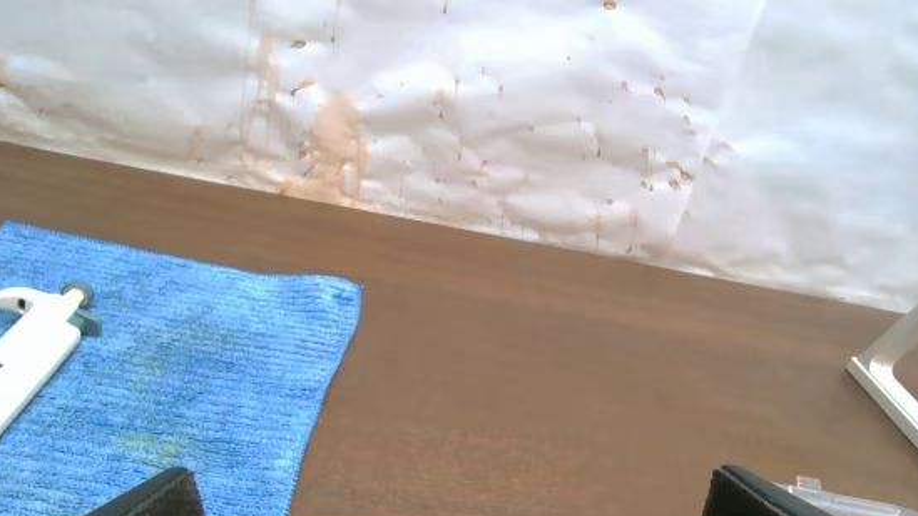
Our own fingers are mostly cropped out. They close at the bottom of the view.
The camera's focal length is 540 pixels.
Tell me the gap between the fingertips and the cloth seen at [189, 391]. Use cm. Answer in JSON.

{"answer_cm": 27.6}

